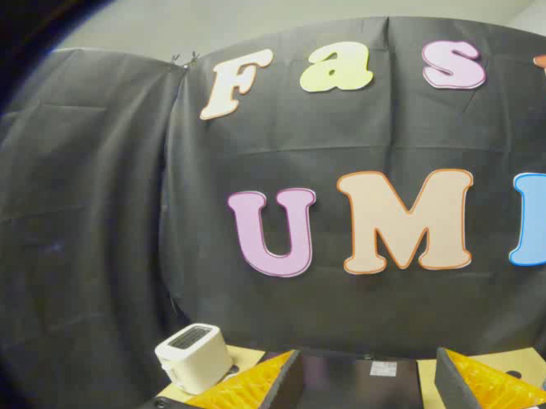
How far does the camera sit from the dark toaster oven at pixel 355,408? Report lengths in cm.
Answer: 29.4
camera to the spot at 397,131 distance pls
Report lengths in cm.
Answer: 65.1
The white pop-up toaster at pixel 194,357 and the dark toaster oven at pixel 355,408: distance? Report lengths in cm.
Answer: 47.1
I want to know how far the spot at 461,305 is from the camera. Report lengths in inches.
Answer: 22.3
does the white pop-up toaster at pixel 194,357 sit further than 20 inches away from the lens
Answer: Yes
